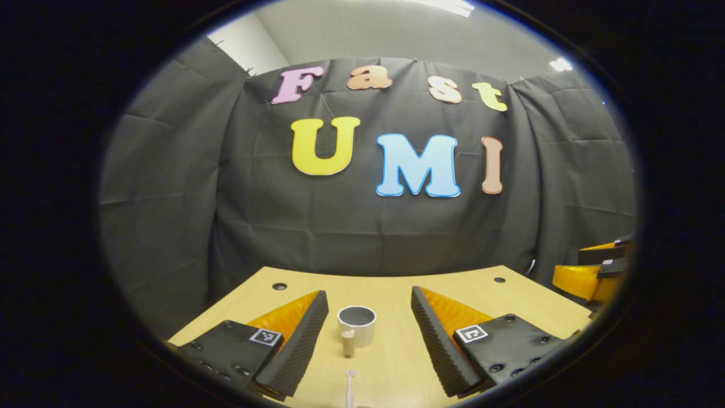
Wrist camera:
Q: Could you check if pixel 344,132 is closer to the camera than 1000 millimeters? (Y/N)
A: Y.
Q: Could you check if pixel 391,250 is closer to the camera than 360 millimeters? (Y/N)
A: N.
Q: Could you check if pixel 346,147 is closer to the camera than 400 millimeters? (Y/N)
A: N.
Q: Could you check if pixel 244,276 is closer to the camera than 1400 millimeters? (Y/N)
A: Y.
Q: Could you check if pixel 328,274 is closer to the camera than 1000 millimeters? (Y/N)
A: Y.
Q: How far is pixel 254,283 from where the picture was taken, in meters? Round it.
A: 0.58
